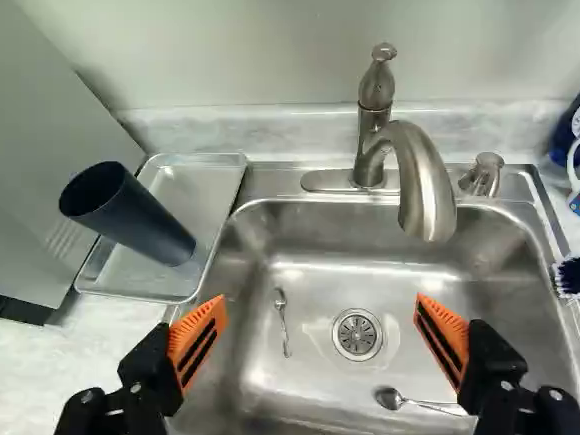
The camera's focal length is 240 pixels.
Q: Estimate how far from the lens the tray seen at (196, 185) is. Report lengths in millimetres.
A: Around 512 mm.
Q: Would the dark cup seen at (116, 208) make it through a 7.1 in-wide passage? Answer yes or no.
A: Yes.
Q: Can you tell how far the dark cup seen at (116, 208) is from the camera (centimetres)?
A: About 28.4 cm from the camera.
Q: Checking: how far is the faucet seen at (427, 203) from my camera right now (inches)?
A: The depth is 8.1 in.
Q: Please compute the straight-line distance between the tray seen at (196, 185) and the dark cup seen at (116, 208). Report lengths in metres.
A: Around 0.244 m, point to point.
